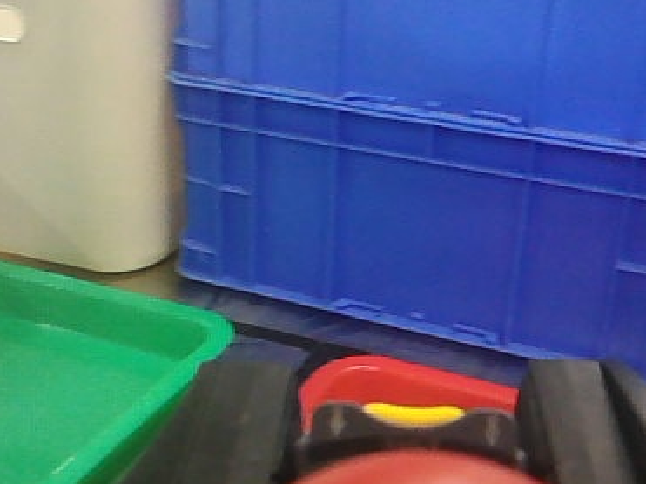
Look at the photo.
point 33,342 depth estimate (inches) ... 23.5
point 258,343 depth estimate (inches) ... 23.5
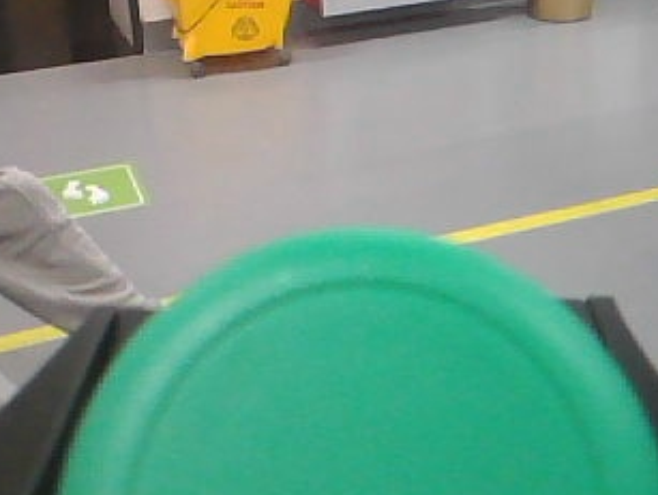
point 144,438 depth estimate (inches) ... 3.1
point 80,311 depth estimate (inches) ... 69.1
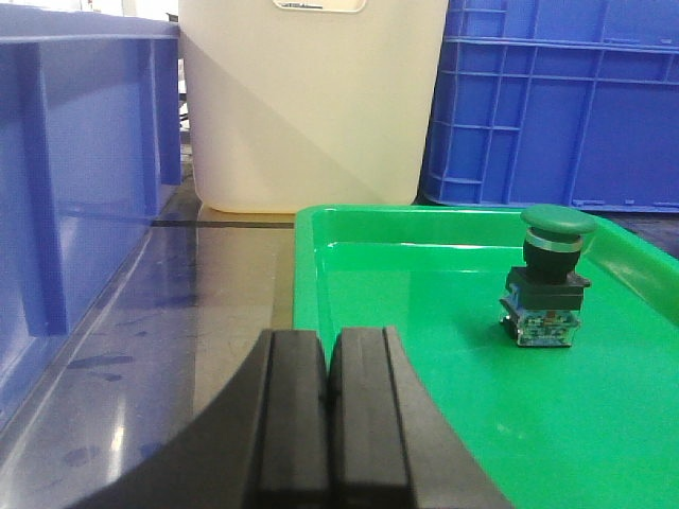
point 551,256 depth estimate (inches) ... 10.9
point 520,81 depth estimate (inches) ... 19.1
